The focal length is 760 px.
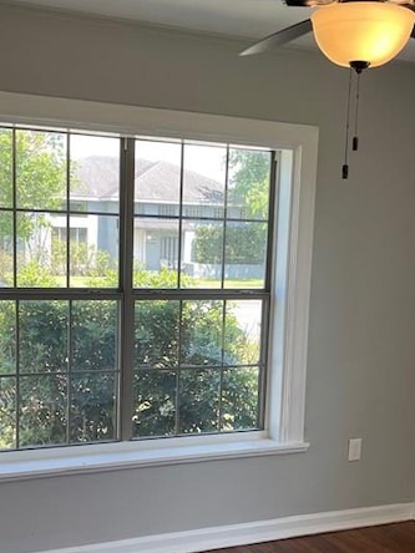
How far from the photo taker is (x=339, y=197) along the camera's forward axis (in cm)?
386

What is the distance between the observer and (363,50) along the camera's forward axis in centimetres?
198

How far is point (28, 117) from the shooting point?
3.18 metres

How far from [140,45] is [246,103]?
21.9 inches

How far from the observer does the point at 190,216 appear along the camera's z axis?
12.0 feet

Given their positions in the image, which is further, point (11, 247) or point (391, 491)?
point (391, 491)

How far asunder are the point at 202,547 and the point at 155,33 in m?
2.38

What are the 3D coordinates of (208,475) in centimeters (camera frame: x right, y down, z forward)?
(1, 97, 362)

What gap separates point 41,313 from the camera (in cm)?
336

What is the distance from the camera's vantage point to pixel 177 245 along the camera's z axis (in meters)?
3.64

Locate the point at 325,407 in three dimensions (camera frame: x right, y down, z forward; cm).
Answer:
(61, 68, 388)

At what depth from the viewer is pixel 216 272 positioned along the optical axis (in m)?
3.74

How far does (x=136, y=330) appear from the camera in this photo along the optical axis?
355 centimetres

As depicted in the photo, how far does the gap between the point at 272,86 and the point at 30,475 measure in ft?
6.89

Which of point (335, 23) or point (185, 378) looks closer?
point (335, 23)

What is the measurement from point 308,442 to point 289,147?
58.1 inches

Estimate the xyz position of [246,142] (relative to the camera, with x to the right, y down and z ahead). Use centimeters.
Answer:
(18, -62, 365)

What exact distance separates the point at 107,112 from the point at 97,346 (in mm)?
1032

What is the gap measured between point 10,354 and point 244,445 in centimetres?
124

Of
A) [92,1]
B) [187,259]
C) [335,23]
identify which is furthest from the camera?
[187,259]

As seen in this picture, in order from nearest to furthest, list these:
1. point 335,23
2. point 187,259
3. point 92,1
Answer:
point 335,23, point 92,1, point 187,259

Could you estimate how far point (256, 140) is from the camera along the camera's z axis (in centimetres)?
365
